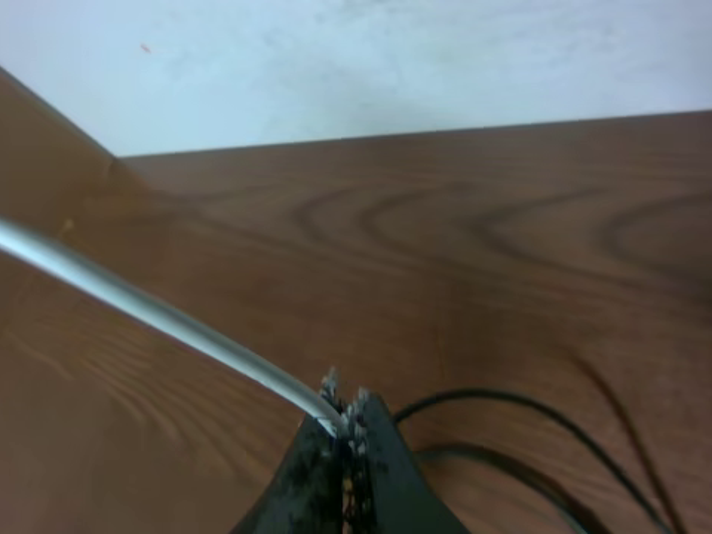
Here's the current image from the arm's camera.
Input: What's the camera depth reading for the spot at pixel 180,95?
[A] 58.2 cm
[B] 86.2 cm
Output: A
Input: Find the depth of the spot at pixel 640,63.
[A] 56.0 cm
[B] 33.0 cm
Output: B
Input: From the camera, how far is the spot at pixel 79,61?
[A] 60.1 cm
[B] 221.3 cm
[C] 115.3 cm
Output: A
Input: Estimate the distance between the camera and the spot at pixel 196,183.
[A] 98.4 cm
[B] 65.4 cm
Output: B
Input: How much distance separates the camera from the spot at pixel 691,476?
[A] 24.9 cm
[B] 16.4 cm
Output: A
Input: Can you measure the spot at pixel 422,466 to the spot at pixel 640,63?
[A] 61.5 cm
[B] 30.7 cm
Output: B
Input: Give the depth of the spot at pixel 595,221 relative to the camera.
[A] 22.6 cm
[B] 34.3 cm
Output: B
